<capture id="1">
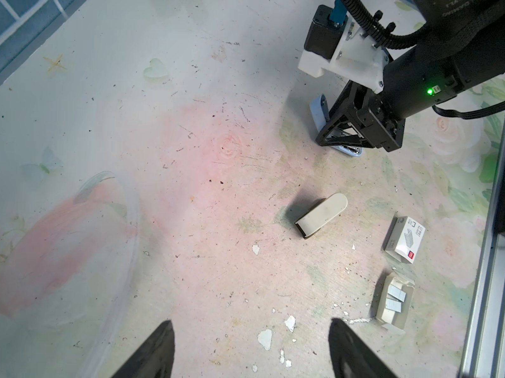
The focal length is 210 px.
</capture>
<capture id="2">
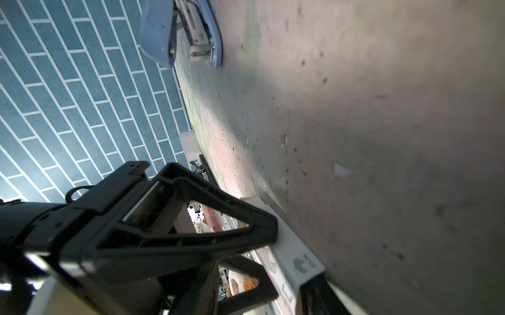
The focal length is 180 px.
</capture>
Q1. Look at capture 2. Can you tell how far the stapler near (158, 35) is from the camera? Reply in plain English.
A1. 0.105m.

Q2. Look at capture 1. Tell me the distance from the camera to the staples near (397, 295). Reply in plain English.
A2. 0.274m.

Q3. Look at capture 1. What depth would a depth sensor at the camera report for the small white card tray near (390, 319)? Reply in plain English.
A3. I'd estimate 0.262m.

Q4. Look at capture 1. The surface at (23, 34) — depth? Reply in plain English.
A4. It's roughly 0.328m from the lens.

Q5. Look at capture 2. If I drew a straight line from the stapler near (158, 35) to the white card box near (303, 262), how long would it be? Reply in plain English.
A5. My estimate is 0.141m.

